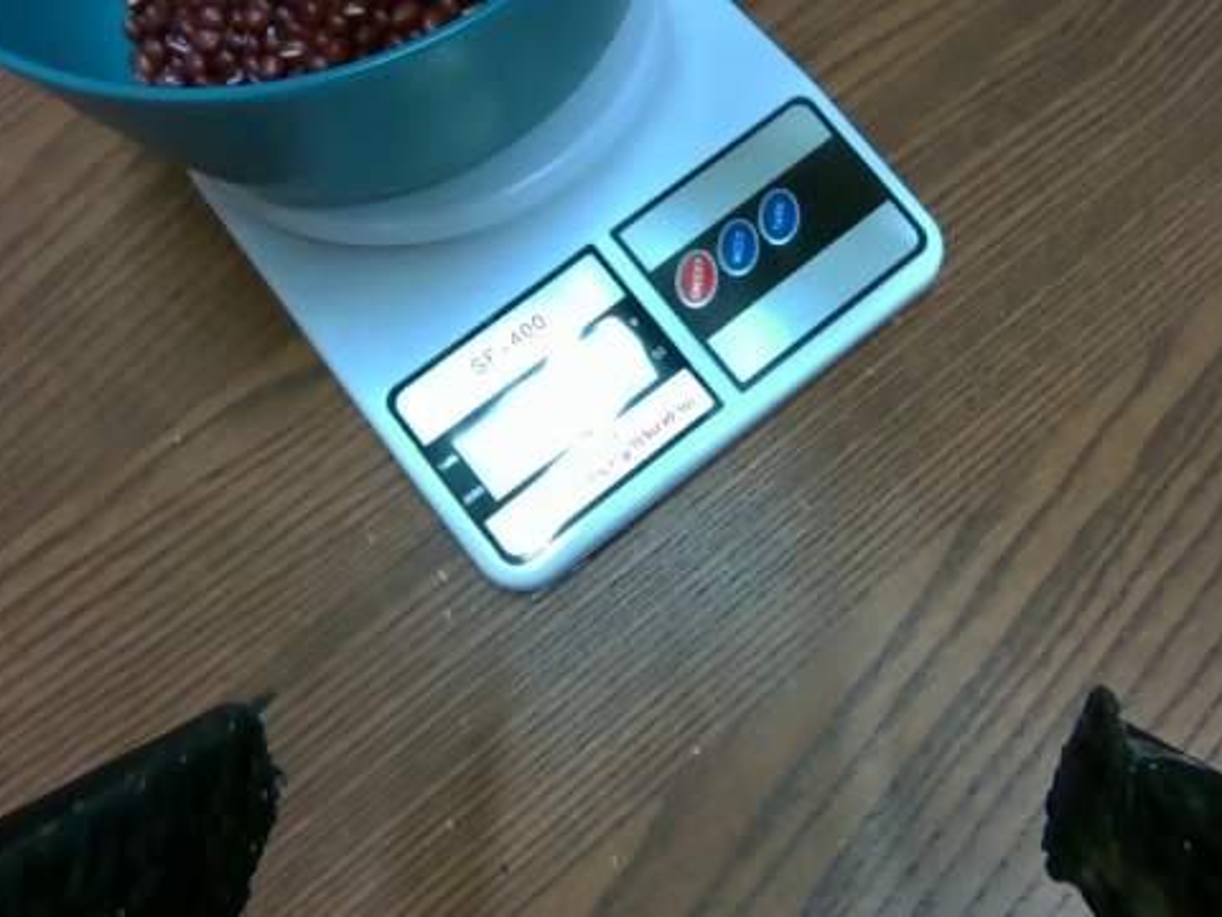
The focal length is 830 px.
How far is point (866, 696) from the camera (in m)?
0.208
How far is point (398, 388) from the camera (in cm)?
21.1
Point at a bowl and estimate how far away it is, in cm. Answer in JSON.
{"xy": [360, 131], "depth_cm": 15.9}
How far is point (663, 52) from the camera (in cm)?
22.2
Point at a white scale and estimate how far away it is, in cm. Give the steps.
Position in the image: (568, 314)
Edges: (351, 398), (793, 66)
Size in the image = √((793 - 351)² + (398 - 66)²) = 553 px
Real size ≈ 15.0 cm
Depth = focal length · real size / size in the image = 830 · 15.0 / 553 = 22.5 cm
